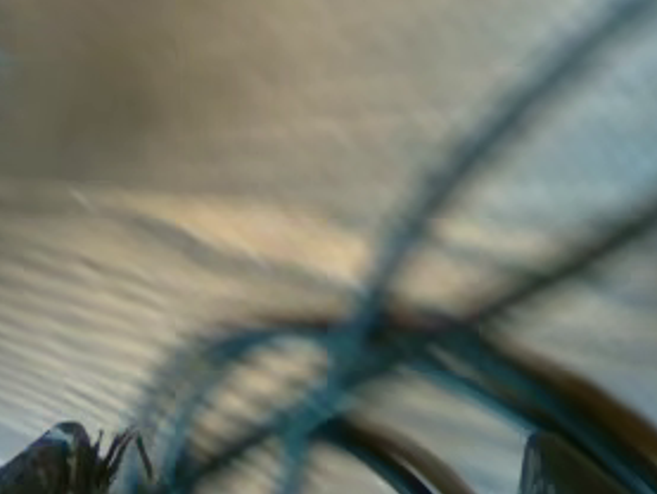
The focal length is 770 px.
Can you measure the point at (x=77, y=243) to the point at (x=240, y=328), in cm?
about 5.5 centimeters

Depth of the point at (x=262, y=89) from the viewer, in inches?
about 6.3 inches

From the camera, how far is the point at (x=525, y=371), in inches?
about 5.4 inches

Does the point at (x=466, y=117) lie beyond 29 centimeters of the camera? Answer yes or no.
no

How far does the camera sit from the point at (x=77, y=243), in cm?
about 19.7 centimeters

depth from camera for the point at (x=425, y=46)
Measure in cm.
about 13.9 centimeters

